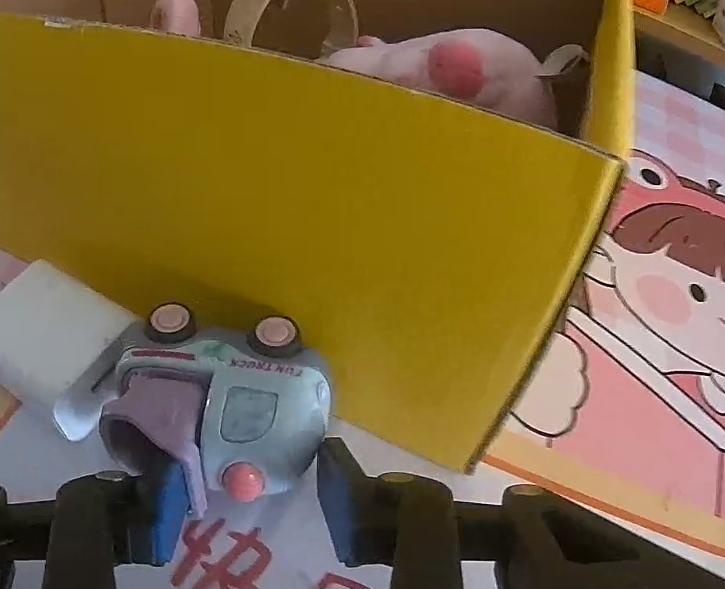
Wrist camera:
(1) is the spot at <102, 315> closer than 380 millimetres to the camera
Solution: Yes.
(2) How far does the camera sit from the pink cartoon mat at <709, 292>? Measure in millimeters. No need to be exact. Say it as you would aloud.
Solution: Two hundred forty-five millimetres.
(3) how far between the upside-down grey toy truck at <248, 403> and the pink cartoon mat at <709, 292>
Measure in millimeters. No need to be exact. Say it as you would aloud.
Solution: Two hundred twenty-five millimetres.
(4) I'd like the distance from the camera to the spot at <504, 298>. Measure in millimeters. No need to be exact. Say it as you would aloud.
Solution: One hundred twenty millimetres.
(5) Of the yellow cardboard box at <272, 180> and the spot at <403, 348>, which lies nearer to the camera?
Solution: The yellow cardboard box at <272, 180>.
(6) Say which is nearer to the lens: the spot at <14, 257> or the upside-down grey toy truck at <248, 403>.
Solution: The upside-down grey toy truck at <248, 403>.
